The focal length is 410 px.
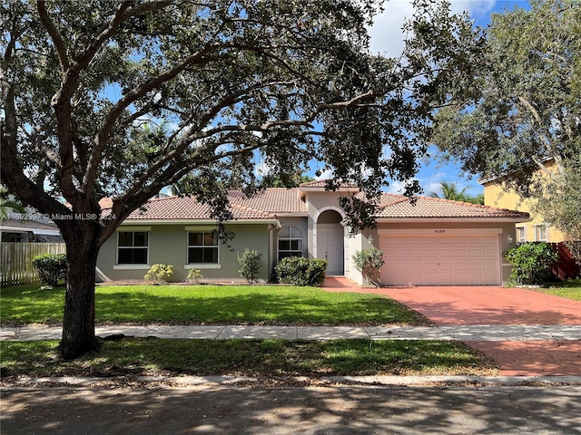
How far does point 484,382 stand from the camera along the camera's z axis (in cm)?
569

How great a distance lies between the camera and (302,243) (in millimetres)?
21531

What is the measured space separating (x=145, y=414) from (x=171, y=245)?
14.4 metres

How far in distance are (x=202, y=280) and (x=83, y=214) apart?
464 inches

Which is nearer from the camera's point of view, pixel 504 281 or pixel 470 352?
pixel 470 352

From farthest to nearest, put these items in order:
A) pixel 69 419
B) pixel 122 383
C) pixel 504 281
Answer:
pixel 504 281, pixel 122 383, pixel 69 419

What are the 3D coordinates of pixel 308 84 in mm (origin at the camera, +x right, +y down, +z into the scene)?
(324, -2437, 7543)

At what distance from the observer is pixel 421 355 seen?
685cm

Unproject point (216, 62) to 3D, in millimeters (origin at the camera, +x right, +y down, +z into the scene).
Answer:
(-1494, -3143, 8312)

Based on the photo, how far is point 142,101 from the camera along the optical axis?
9.23 meters

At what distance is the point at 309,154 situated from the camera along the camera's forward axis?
870 centimetres

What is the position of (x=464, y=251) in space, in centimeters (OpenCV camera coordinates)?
(738, 145, 1748)

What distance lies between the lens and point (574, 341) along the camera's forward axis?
7.90 metres

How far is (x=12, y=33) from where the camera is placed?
7.46 m

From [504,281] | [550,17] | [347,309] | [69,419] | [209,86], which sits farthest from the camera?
[504,281]

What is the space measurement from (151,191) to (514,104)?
1592 centimetres

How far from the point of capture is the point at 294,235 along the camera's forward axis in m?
21.6

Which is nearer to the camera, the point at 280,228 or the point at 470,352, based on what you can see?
the point at 470,352

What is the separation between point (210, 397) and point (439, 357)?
3.82 m

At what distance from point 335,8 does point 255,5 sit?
1204 millimetres

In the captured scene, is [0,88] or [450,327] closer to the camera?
[0,88]

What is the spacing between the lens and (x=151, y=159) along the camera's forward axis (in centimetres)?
921

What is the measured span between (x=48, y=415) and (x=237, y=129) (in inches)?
199
